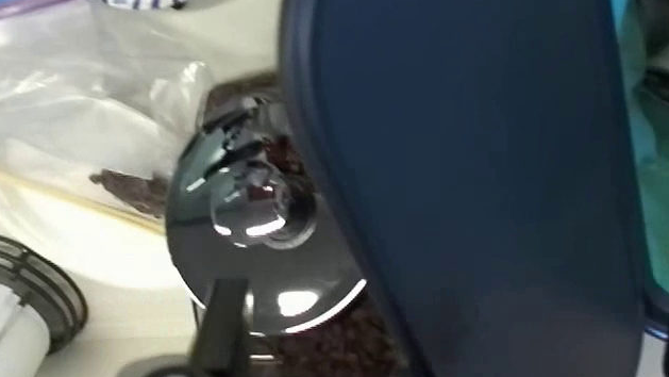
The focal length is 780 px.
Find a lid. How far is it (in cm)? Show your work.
Position in the image: (254, 231)
Endpoints: (202, 128), (296, 331)
Apparent size = sqrt((296 - 202)**2 + (331 - 128)**2) = 224 px
Physical size ~ 11.8 cm
Distance = focal length * physical size / apparent size = 780 * 11.8 / 224 = 41.1 cm
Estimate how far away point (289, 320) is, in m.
0.391
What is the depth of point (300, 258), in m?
0.394
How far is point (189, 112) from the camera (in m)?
0.508
